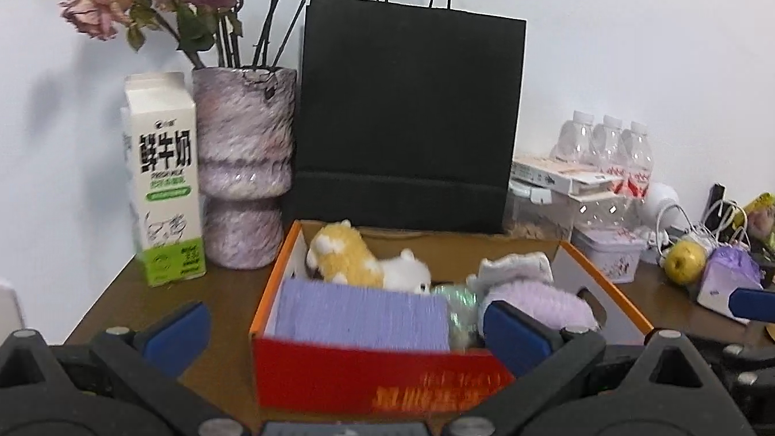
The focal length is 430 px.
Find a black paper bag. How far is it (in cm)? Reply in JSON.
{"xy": [408, 96], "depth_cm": 46.0}
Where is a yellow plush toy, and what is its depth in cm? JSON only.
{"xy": [338, 252], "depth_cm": 41.9}
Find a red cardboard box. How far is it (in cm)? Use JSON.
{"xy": [303, 377], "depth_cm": 27.6}
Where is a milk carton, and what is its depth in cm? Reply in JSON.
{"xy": [159, 115], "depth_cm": 40.0}
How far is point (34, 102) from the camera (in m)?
0.531
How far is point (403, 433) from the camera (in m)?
0.058
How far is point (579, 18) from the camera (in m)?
0.539
